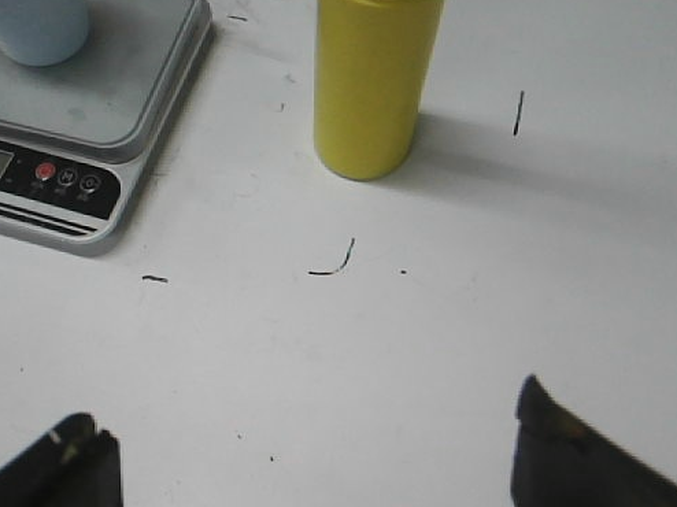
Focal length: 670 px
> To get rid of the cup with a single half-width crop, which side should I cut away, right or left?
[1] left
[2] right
1
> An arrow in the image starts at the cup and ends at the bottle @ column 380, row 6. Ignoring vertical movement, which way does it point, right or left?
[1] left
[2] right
2
